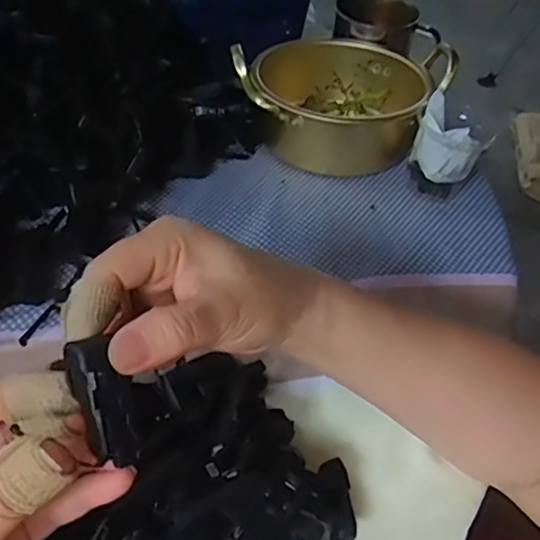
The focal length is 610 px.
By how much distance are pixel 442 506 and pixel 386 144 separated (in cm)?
34.6

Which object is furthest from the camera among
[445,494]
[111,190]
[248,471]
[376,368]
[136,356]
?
[111,190]

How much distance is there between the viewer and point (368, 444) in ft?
1.250

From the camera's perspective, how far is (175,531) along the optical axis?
0.280 meters

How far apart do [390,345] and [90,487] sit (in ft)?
0.547

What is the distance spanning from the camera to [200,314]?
232 millimetres

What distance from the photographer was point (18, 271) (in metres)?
0.455

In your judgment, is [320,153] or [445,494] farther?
[320,153]

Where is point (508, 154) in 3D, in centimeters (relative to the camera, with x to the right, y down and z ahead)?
(85.8, -41.5, 220.1)

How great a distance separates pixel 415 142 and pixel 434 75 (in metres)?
0.100

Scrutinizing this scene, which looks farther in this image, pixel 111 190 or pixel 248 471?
pixel 111 190

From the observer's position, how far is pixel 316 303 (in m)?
0.287

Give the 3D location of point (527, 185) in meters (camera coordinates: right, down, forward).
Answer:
(0.861, -0.282, 2.042)

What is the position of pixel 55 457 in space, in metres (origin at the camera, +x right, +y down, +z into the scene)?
(-0.069, 0.060, 0.192)

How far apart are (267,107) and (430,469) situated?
1.145ft

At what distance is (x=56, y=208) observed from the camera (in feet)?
1.599

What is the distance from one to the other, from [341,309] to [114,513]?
14.5cm

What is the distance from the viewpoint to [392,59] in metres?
0.642

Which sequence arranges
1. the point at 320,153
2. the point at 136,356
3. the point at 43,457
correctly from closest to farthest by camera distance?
the point at 43,457, the point at 136,356, the point at 320,153

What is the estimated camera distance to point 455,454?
353mm

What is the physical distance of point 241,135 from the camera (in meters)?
0.627

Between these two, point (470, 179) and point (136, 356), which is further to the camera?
point (470, 179)
